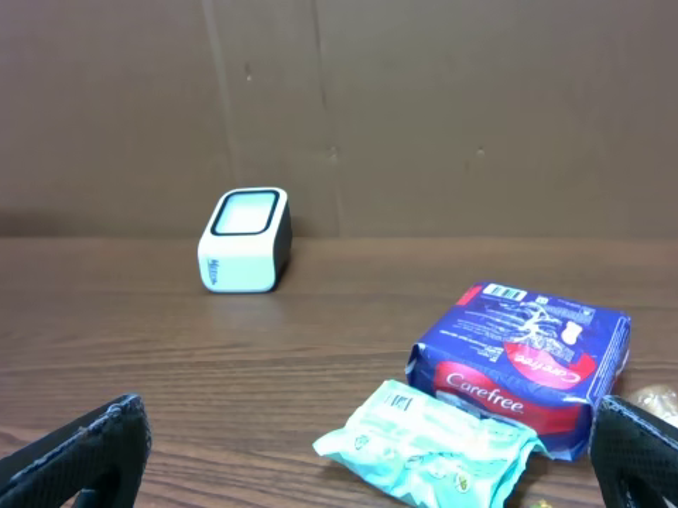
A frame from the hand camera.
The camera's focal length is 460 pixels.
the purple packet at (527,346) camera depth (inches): 12
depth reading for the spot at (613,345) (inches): 12
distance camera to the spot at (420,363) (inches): 13
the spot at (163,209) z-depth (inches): 29
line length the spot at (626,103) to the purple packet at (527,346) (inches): 14
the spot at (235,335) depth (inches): 18
